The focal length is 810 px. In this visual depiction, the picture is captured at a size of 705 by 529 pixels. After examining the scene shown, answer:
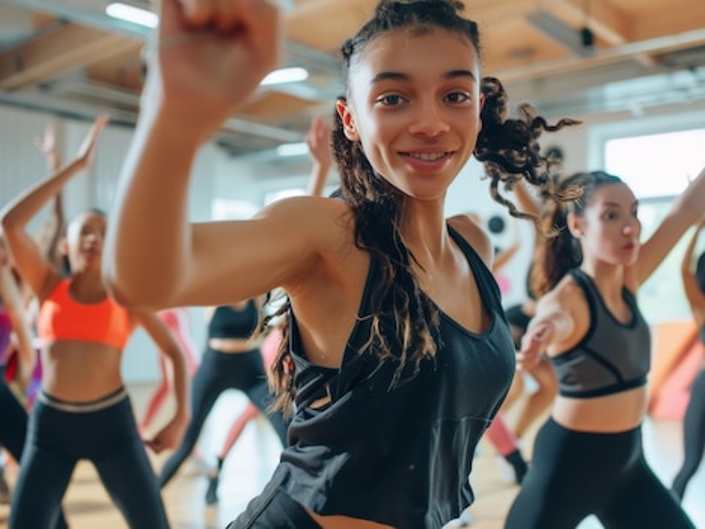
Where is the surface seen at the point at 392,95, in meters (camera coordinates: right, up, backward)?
(0.05, 0.23, -1.11)

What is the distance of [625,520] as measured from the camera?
2059 mm

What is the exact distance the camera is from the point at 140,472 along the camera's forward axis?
261 cm

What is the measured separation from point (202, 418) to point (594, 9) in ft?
15.0

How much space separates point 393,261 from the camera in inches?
43.7

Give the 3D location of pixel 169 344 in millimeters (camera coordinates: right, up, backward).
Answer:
(-631, -276, -2825)

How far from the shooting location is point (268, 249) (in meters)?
0.94

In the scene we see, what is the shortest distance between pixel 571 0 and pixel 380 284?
19.2 feet

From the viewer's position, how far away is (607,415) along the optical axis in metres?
2.24

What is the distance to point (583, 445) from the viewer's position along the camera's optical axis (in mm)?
2185

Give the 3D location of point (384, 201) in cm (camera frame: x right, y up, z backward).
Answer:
(5, 9, -120)

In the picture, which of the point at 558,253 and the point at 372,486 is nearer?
the point at 372,486

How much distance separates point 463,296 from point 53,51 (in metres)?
7.90

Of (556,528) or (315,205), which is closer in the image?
(315,205)

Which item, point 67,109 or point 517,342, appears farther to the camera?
point 67,109

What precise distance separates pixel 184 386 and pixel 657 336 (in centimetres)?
679

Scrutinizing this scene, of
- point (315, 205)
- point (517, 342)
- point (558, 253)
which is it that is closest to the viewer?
point (315, 205)

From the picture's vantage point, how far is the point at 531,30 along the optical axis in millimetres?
7716

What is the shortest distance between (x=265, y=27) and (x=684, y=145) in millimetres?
8896

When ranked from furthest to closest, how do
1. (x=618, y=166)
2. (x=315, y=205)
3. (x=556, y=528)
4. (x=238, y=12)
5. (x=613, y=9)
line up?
(x=618, y=166), (x=613, y=9), (x=556, y=528), (x=315, y=205), (x=238, y=12)

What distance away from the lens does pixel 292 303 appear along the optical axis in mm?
1127

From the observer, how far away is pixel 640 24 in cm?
715

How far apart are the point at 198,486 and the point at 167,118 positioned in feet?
15.0
